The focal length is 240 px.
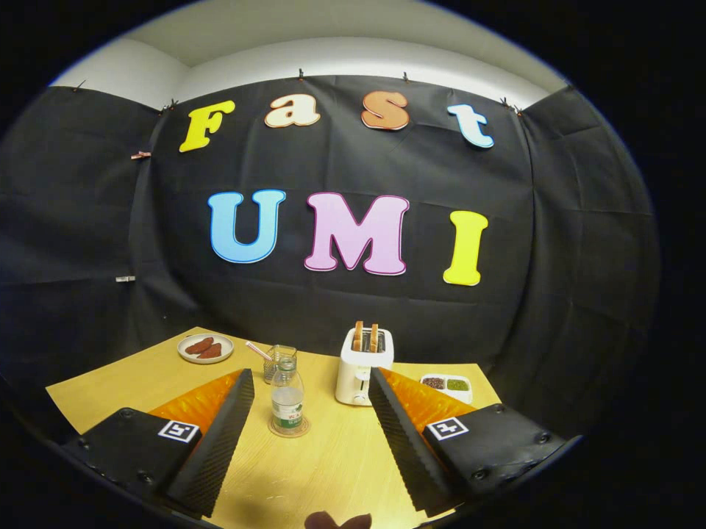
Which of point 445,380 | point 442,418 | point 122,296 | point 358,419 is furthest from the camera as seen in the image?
point 122,296

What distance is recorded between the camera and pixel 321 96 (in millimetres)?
781

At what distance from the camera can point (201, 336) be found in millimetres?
717

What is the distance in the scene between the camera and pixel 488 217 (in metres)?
0.768

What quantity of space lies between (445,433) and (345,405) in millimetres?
498

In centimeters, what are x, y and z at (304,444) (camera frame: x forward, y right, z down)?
(31.8, -7.0, 38.3)

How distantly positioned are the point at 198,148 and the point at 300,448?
1.285 metres

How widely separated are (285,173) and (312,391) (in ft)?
2.660

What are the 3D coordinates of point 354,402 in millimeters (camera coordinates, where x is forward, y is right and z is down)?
(455, 17, 349)

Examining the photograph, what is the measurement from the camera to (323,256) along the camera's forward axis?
31.69 inches

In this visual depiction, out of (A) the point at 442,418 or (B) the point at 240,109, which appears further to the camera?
(B) the point at 240,109

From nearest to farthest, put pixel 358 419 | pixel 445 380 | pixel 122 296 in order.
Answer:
pixel 358 419, pixel 445 380, pixel 122 296

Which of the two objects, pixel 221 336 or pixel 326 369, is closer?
pixel 326 369

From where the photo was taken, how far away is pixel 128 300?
0.761m

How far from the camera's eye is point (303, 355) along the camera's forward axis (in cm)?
69.8

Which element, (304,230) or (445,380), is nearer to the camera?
(445,380)

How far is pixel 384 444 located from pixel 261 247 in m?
0.782

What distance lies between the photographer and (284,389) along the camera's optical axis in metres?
0.347

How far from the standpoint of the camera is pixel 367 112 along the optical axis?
78.3 cm

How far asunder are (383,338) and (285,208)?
58.6 cm

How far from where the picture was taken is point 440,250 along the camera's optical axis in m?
0.786

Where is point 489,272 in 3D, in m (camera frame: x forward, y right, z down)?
(0.779, 0.501, 0.029)

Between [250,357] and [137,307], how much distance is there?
0.737m
